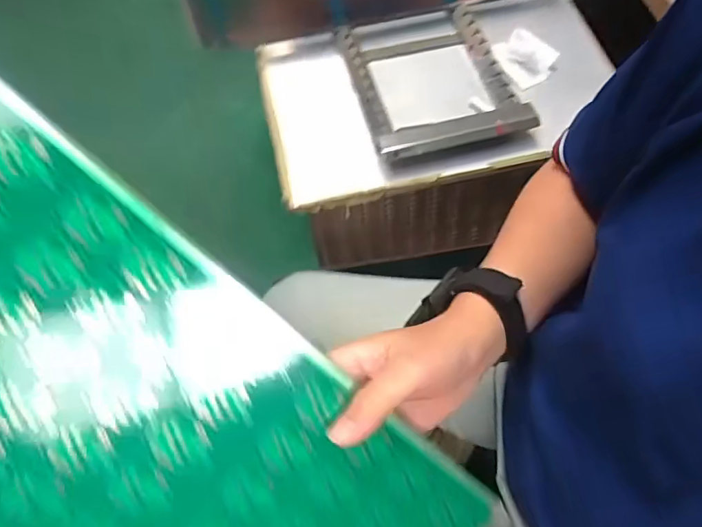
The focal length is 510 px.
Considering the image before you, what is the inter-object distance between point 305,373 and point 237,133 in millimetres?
1399

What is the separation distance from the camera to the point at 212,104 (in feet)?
5.097

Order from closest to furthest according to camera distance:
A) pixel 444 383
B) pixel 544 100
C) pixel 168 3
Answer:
1. pixel 444 383
2. pixel 544 100
3. pixel 168 3

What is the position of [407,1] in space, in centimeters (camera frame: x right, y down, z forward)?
(13.2, -59.7, 116.3)

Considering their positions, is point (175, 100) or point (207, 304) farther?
point (175, 100)

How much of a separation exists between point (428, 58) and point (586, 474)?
56.6 cm

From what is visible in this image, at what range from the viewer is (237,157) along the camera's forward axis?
5.128 feet

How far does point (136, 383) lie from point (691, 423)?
0.878 ft

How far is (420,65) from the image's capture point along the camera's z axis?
695 millimetres

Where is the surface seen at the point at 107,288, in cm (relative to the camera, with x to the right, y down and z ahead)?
(-12.2, 1.3, 27.0)

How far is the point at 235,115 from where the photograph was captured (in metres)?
1.578

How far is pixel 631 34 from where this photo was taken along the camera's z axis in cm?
78.7

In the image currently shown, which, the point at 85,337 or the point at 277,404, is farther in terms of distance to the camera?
the point at 277,404

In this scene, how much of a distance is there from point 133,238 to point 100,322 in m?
0.045

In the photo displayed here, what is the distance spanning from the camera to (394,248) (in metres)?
0.759

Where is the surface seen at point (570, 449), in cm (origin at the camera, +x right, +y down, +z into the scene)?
(14.5, 12.2, 32.5)

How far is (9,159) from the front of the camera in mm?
262

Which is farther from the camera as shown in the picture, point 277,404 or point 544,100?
point 544,100

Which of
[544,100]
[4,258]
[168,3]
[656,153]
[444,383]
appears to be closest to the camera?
[656,153]

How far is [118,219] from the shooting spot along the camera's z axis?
27.0cm

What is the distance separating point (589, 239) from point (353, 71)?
0.418m

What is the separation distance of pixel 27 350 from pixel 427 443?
22.0 centimetres

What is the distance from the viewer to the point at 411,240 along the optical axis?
750 mm
